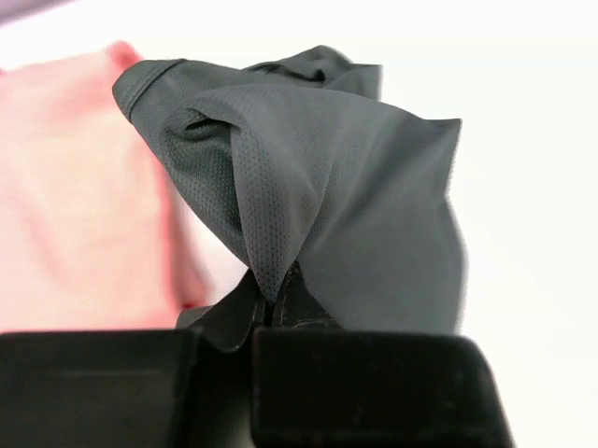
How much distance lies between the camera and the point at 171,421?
0.112 ft

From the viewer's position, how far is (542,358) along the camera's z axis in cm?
26.1

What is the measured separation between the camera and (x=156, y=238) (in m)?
0.258

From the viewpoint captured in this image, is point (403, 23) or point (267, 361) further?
point (403, 23)

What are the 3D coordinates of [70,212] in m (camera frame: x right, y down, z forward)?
(-0.166, -0.011, 0.272)

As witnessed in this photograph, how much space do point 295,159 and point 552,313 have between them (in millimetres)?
240

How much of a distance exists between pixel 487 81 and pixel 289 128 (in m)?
0.191

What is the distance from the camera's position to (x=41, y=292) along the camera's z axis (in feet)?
0.916

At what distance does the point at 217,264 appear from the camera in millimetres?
292

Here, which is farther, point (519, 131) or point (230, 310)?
point (519, 131)

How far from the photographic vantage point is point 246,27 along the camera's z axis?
0.275 meters

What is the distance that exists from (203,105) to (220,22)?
19.3cm

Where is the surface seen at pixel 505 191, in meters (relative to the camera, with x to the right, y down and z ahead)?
(0.151, -0.025, 0.256)

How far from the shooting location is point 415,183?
0.782ft

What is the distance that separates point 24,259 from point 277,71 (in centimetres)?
24.0

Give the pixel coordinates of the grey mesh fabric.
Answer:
(355, 187)

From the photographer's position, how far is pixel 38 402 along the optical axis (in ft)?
0.102

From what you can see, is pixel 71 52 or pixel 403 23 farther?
pixel 71 52
